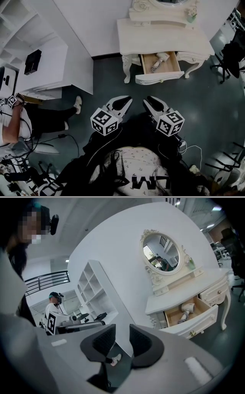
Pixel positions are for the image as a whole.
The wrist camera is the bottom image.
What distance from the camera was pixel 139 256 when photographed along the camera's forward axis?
2.310ft

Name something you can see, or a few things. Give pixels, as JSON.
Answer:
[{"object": "drawer", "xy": [191, 326]}, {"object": "hair dryer", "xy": [187, 309]}]

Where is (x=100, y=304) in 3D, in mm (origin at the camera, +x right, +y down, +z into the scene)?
(-554, 204, 1407)

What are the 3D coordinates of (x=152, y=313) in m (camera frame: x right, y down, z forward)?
(0.254, 0.150, 0.451)

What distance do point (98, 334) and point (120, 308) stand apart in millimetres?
945

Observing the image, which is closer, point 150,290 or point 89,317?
point 150,290

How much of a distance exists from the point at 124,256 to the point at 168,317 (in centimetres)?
96.6

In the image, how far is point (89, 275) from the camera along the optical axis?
41.89 inches

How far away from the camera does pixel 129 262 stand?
801 mm

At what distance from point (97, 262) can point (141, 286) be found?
0.963 metres

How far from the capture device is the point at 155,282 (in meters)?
0.687

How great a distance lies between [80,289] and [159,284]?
1702 mm

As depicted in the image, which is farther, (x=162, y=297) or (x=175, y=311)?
(x=162, y=297)

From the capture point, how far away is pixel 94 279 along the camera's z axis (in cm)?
100.8

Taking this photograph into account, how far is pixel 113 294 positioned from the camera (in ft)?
3.247

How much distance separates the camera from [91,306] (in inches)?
52.31

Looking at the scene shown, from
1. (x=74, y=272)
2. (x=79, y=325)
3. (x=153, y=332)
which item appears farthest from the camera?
(x=74, y=272)

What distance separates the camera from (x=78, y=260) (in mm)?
1397
